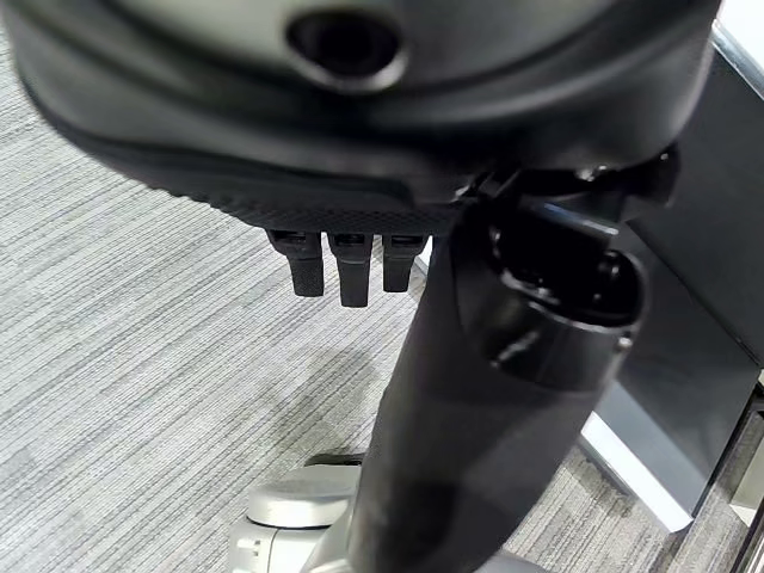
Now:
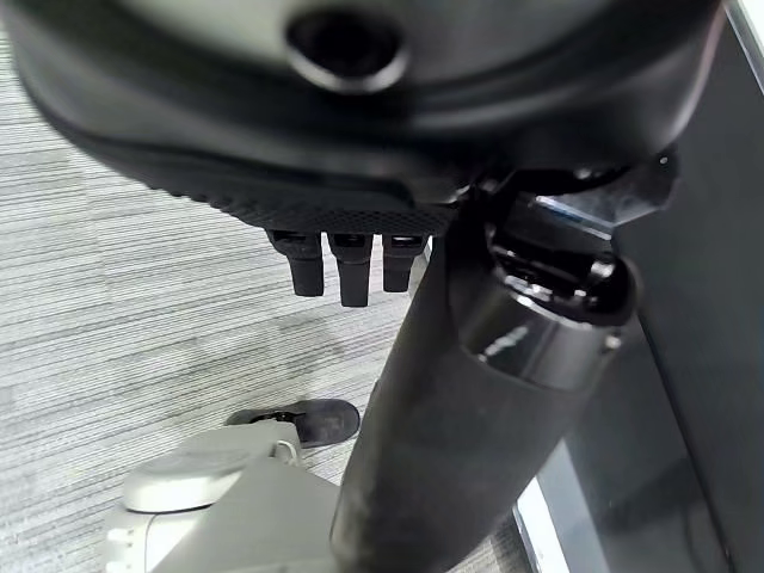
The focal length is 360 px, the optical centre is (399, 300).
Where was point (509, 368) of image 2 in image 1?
on the gripper
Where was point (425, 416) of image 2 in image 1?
on the gripper
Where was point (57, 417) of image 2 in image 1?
[77, 457]
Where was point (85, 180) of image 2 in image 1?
[7, 246]
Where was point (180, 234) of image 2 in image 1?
[113, 258]
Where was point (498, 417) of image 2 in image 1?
on the gripper
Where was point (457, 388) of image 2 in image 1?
on the gripper
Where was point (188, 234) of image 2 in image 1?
[120, 255]
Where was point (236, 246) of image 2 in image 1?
[170, 248]
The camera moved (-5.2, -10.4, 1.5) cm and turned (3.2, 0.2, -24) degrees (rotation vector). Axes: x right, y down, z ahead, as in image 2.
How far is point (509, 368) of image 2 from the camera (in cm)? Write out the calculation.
Same point in image 1: it moves with the camera, so can't triangulate
Estimated depth ≈ 6.0 cm
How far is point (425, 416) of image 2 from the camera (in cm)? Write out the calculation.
Same point in image 1: it moves with the camera, so can't triangulate
Estimated depth ≈ 7.2 cm
